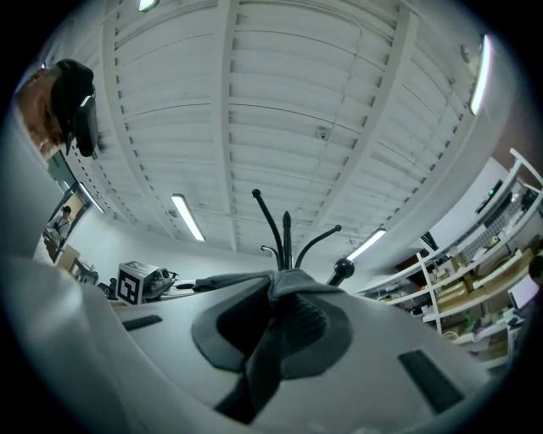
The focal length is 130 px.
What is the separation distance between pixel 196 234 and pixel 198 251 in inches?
43.04

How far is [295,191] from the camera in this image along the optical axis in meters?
1.776

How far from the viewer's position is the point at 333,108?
94.8 cm

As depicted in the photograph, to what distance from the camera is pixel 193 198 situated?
205.5 cm

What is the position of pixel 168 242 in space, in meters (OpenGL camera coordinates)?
(-2.820, -0.758, -2.870)

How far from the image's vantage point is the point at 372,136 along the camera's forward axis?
92.9 cm

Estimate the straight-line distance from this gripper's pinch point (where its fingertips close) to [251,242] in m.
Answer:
2.987

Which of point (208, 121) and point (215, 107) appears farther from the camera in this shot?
point (208, 121)

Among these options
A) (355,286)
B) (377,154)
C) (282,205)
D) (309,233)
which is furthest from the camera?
(355,286)

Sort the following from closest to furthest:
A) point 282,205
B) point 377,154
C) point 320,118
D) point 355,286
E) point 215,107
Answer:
point 215,107
point 320,118
point 377,154
point 282,205
point 355,286

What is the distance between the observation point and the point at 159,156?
142.8cm

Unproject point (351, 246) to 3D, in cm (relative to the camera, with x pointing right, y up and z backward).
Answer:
(196.7, -77.3, -281.3)

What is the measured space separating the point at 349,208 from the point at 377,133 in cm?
125.0

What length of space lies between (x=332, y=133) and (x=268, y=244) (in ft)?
8.402

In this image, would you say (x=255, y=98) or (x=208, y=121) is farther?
(x=208, y=121)

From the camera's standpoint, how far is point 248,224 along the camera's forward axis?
2.480 m

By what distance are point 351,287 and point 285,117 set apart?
149.23 inches

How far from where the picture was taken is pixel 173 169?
1.599 meters

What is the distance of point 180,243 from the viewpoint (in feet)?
9.636

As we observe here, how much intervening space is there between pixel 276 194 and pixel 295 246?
63.59 inches

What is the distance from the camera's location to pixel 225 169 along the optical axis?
140.0 cm

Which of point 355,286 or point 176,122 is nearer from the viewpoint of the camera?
point 176,122

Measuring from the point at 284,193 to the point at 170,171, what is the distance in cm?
183.4

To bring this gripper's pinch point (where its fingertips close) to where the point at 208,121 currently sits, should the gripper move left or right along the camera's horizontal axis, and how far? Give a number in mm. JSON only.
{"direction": "left", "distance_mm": 694}

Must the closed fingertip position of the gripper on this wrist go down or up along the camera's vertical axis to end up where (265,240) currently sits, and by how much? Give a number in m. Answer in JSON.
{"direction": "down", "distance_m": 0.528}

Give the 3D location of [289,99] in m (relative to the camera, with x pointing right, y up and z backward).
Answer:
(0.165, 1.084, -0.947)

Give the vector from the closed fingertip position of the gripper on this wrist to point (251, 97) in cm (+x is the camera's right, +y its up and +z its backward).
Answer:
(-18.9, 117.8, -84.2)
